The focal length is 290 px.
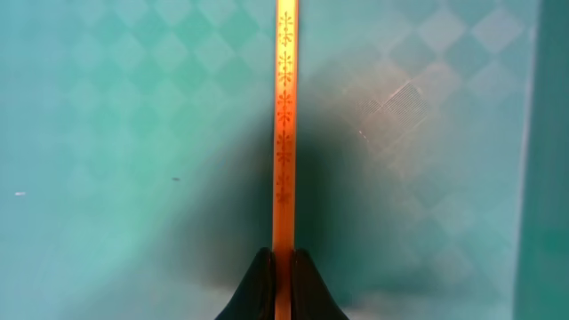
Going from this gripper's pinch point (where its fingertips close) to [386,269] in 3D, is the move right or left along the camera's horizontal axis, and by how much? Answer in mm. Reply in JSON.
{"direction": "right", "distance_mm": 35}

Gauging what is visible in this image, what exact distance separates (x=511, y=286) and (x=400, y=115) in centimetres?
6.5

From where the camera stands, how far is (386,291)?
9.7 cm

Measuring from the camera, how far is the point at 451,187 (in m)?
0.09

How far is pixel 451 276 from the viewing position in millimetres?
94

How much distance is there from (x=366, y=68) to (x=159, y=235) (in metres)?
0.10

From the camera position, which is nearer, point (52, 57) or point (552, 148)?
point (552, 148)

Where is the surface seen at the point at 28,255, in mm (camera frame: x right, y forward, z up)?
(-102, 114, -39)

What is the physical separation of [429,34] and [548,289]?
86 mm

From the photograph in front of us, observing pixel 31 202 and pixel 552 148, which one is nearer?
pixel 552 148

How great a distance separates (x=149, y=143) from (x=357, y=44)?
8.4cm

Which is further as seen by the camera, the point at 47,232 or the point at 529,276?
the point at 47,232

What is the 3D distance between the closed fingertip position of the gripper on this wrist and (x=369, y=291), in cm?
3.2

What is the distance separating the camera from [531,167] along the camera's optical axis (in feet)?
0.29

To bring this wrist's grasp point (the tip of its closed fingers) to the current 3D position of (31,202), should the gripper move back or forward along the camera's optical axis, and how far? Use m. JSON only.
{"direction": "forward", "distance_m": 0.020}

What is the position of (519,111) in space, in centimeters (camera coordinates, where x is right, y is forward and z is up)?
(7.6, 9.1, 1.5)

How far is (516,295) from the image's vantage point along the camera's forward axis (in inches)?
3.59

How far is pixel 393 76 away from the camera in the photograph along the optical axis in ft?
0.32

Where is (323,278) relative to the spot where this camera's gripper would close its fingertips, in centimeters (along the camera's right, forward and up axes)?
(1.5, 0.5, -0.7)

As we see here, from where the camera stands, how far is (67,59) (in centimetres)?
11.3

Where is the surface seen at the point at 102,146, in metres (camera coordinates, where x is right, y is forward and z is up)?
(-0.069, 0.111, 0.005)

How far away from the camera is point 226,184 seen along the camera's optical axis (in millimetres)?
105

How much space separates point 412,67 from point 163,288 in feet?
0.39

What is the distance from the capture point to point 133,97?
10.9 cm

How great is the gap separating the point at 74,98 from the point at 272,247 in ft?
0.32
